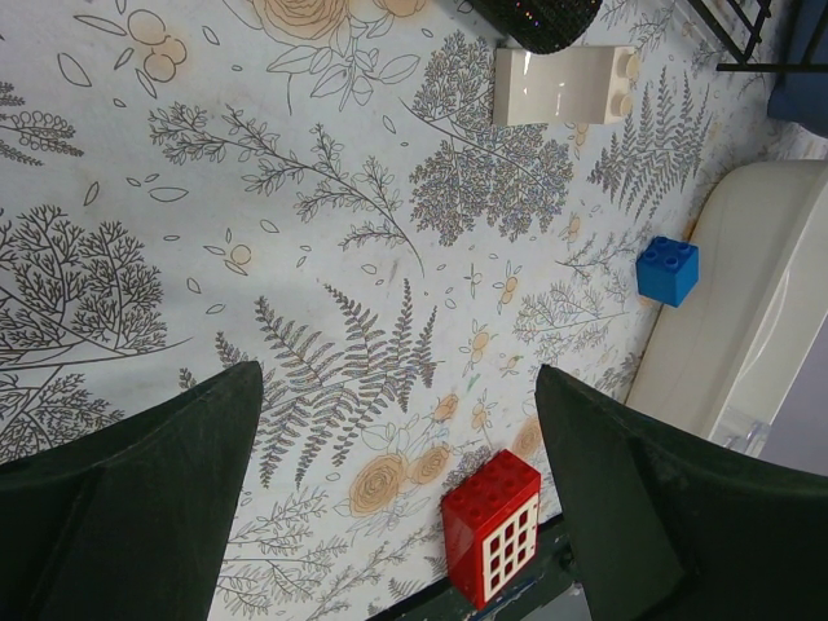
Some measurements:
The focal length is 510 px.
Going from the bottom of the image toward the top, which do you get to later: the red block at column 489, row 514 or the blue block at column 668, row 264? the blue block
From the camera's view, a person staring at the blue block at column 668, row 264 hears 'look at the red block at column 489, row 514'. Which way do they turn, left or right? left
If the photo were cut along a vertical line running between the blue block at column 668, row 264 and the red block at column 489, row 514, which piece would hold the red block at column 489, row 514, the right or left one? left
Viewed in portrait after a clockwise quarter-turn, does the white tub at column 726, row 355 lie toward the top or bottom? bottom
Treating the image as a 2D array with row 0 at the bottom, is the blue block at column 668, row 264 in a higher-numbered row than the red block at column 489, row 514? yes
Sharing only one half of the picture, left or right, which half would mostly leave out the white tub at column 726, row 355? left
